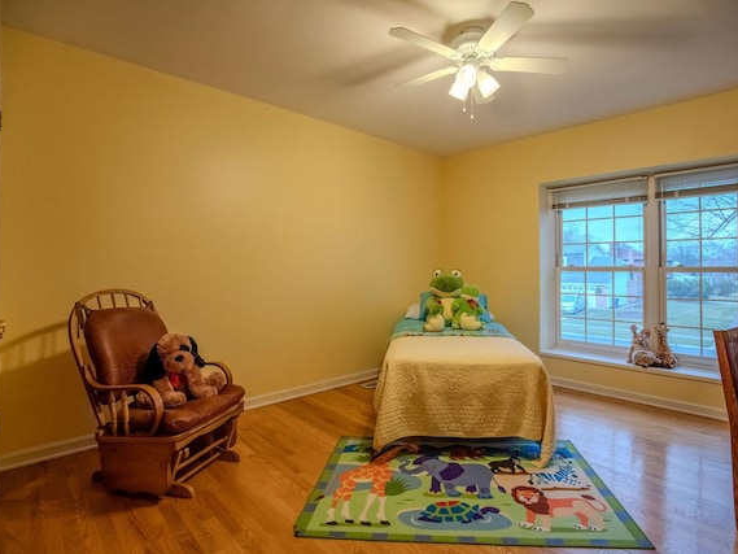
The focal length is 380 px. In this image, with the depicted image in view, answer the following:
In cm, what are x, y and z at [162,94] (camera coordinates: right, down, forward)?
(-140, -125, 269)

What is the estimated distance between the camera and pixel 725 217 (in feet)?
9.65

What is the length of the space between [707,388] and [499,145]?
2826 mm

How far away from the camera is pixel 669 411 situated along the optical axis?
9.57 ft

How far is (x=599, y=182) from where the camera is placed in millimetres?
3538

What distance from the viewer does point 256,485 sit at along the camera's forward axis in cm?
201

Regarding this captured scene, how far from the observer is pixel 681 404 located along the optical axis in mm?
2930

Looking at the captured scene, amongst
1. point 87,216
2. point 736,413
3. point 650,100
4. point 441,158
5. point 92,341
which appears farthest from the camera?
point 441,158

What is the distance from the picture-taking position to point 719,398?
2.78m

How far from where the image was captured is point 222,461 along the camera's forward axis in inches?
89.5

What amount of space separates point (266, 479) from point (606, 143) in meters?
3.68

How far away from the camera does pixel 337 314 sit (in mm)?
3696

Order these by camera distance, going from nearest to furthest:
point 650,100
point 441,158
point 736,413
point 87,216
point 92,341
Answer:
point 736,413, point 92,341, point 87,216, point 650,100, point 441,158

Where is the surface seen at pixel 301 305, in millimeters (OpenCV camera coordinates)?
(-589, 254, 3429)

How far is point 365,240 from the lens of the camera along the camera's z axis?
3.90 m

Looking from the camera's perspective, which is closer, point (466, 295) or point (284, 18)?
point (284, 18)

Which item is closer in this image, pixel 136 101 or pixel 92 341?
pixel 92 341

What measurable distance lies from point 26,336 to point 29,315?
0.38ft

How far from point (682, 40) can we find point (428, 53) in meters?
1.44

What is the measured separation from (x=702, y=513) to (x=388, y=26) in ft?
9.39

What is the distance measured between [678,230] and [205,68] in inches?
155

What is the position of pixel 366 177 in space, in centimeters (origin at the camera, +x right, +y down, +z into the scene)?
(-2, -102, 391)

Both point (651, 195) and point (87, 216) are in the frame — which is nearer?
point (87, 216)
